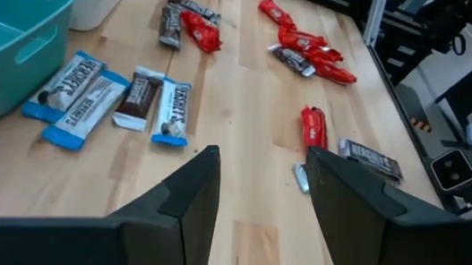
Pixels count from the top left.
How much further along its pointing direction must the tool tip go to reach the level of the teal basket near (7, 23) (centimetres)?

around 20.8 cm

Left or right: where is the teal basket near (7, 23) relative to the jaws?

left

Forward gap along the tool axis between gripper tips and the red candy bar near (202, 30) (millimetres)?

around 306 mm

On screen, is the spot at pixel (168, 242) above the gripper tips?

no

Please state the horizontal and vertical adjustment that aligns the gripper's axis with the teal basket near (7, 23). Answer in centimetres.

left by 24.7 cm, then up by 3.5 cm

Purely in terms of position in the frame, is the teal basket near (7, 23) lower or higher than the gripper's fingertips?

higher

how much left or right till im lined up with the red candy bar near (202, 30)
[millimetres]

left by 59 mm

